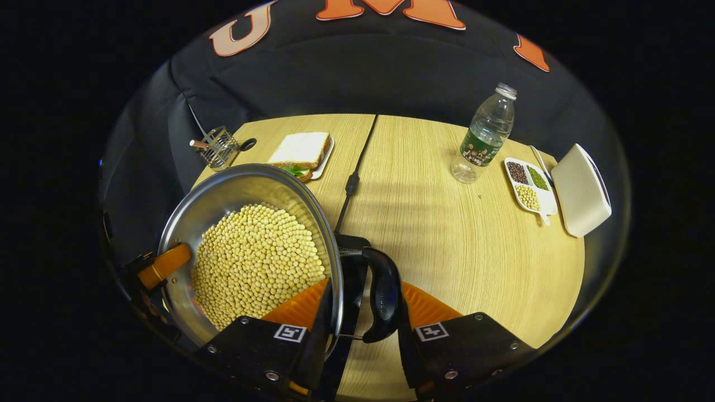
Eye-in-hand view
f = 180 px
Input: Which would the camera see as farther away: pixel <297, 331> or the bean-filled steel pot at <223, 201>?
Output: In terms of distance to the camera, between pixel <297, 331> and the bean-filled steel pot at <223, 201> the larger belongs to the bean-filled steel pot at <223, 201>.
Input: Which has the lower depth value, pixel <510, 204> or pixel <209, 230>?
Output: Pixel <510, 204> and pixel <209, 230> differ in depth, and the closer of them is pixel <209, 230>.
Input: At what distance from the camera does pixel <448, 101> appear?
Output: Along the camera's viewing axis, pixel <448, 101> is 36.2 cm out.
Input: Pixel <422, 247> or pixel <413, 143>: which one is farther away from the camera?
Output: Of pixel <422, 247> and pixel <413, 143>, the camera is farther from pixel <413, 143>.
